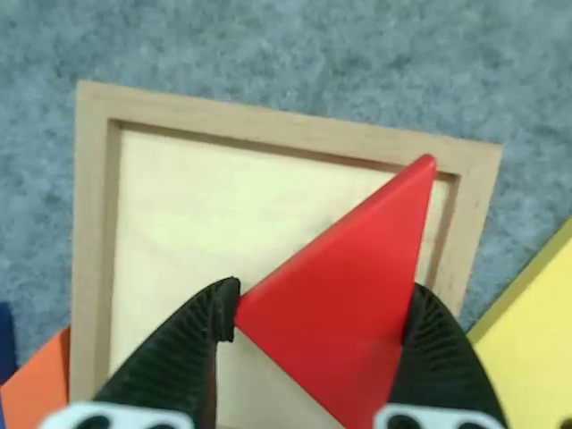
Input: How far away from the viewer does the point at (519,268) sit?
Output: Its depth is about 12.4 cm.
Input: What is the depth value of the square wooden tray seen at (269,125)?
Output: Roughly 11.5 cm from the viewpoint.
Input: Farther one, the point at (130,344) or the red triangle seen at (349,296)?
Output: The more distant is the point at (130,344).
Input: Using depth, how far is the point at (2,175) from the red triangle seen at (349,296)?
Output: About 12.3 cm apart.
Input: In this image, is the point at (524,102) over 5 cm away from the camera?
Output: Yes.
